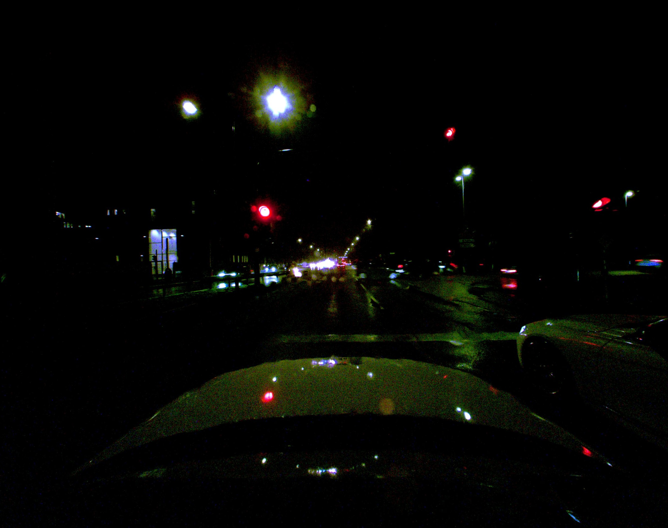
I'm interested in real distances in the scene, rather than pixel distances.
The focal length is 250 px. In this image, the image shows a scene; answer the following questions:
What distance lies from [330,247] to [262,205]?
110ft

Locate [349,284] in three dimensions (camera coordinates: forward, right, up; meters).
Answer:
(17.95, 0.78, -1.55)

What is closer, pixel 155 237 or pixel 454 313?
pixel 454 313

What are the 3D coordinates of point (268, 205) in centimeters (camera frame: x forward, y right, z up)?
(892, -252, 200)

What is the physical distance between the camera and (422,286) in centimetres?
1487

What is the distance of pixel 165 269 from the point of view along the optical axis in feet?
92.9

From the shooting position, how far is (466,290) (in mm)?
12633

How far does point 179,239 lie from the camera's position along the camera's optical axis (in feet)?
139

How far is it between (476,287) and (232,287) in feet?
44.6

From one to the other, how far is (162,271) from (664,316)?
34.7 m

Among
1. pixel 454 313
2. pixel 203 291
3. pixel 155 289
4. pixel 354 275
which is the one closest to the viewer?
pixel 454 313

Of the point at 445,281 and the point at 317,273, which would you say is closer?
the point at 445,281

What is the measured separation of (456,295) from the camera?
36.0ft

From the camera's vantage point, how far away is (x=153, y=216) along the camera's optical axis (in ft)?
141

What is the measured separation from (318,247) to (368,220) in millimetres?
15983

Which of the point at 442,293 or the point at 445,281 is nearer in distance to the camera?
the point at 442,293

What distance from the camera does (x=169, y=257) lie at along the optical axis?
28648 millimetres

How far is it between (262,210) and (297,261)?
23.9 m

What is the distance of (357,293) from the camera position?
1256cm

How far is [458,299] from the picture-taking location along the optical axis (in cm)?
995

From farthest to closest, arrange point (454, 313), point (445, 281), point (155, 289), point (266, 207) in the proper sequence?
point (445, 281) > point (155, 289) > point (266, 207) > point (454, 313)

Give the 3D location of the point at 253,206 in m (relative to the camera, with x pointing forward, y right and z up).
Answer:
(8.81, -3.01, 1.96)

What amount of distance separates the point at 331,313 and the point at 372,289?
6.61m
